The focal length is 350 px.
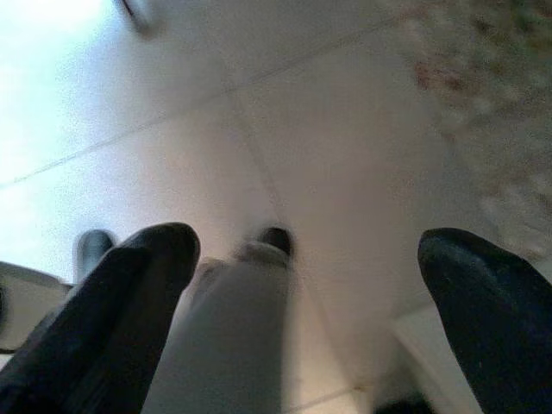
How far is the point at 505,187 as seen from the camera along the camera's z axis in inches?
24.41

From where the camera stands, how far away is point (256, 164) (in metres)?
0.62

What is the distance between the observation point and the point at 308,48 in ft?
2.04

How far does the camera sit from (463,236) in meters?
0.09

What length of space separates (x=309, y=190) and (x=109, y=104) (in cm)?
39.4

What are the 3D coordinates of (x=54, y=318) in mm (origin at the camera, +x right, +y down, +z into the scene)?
(-39, 20, 60)

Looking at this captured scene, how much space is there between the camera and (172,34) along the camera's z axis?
0.62 m

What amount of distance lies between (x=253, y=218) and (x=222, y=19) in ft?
1.20

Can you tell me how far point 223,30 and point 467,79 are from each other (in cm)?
44.7

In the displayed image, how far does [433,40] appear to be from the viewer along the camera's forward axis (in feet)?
2.03

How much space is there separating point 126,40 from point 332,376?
0.72 metres

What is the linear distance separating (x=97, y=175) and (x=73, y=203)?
0.07m

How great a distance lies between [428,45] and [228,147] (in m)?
0.41

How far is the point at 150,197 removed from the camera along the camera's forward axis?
2.047 ft

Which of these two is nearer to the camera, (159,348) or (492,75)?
(159,348)

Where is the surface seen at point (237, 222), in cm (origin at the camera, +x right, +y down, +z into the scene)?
(-7.0, 3.5, 62.4)

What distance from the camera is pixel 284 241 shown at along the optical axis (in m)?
0.61

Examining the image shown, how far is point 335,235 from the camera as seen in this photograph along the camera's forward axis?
62.2 centimetres

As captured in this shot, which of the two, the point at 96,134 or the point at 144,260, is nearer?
the point at 144,260

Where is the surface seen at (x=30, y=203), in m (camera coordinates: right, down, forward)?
(-0.449, 0.002, 0.628)

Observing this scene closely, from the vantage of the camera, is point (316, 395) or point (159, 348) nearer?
point (159, 348)
